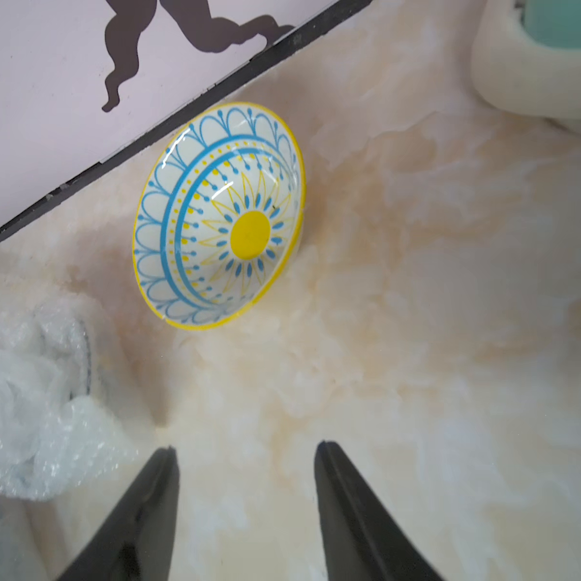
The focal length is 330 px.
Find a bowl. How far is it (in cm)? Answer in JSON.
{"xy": [224, 194], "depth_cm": 23.0}
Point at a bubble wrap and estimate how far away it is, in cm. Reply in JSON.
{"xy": [40, 366], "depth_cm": 20.8}
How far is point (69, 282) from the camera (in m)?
0.361
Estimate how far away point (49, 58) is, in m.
0.288
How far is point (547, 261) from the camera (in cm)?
13.7
